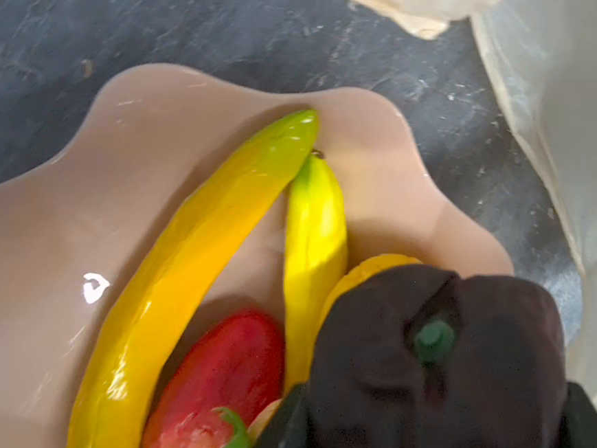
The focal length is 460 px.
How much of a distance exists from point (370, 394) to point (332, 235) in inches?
6.10

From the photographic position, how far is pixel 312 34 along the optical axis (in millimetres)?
264

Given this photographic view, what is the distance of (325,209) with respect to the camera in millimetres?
232

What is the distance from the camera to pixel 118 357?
242 millimetres

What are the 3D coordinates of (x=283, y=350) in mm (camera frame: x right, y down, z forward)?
(-4, 59, 262)

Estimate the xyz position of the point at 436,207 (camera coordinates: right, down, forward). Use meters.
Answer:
(0.069, -0.007, 0.223)

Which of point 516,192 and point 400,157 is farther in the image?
point 516,192

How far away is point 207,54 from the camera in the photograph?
26.8cm

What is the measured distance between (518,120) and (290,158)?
15.0 cm

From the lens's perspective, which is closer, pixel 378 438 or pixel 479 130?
pixel 378 438

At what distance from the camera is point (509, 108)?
10.11 inches

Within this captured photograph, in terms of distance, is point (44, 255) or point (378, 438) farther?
point (44, 255)

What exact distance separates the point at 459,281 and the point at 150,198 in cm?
18.9

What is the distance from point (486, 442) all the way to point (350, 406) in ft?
0.078

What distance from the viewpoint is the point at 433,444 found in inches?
2.93

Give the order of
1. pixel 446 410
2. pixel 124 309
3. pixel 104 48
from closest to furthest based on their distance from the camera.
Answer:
1. pixel 446 410
2. pixel 124 309
3. pixel 104 48

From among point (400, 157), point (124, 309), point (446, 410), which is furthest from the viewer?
point (124, 309)

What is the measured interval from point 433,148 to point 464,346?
206 mm

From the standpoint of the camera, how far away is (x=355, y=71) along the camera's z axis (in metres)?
0.265

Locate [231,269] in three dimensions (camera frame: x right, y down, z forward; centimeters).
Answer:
(-3.1, 2.1, 27.3)

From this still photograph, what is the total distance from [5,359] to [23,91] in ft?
0.390

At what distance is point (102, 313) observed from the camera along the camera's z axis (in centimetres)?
26.4

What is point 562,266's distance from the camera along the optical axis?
27.4 cm
